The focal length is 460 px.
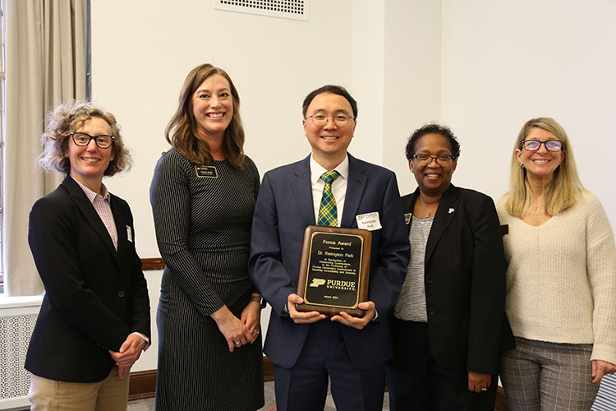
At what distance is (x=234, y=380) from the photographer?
196 cm

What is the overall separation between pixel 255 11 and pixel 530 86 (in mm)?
2228

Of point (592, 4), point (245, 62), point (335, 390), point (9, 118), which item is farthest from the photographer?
point (245, 62)

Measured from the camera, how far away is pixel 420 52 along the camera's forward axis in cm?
390

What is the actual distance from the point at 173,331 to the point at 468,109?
2.85 metres

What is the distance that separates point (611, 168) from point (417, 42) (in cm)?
189

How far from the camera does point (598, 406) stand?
103 inches

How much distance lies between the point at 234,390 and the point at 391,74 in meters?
2.81

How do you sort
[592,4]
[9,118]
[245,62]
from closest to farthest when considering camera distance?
[592,4] < [9,118] < [245,62]

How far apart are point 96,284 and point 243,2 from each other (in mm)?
2886

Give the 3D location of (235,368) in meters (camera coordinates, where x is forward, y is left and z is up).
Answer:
(1.96, 0.31, -0.69)

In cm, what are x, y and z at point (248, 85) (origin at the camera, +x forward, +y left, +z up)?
(392, 50, 101)

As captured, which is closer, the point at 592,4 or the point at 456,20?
the point at 592,4

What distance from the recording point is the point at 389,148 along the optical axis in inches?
152

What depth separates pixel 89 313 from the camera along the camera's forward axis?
1679mm

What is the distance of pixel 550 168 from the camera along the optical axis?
6.49 ft

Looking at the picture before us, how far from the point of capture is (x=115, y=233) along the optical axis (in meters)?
1.90

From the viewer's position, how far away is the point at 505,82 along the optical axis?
10.9 feet

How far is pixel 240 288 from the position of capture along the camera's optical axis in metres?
1.95

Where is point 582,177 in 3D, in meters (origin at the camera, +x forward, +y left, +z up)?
(2.78, -1.64, 0.17)

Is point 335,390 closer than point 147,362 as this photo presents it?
Yes

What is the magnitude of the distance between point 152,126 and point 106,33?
75 cm

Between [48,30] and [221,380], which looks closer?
[221,380]
